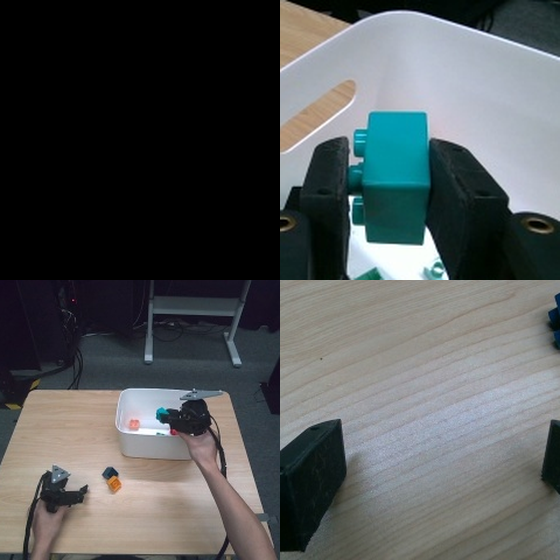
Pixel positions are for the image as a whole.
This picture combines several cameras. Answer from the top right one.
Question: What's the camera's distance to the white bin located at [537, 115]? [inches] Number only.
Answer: 9.7

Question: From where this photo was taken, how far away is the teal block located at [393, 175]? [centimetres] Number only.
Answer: 10.0

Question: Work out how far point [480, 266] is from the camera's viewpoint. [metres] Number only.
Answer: 0.082

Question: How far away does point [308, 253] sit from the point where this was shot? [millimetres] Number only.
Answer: 62

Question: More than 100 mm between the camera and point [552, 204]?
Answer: yes

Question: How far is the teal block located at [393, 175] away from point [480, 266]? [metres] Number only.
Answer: 0.033

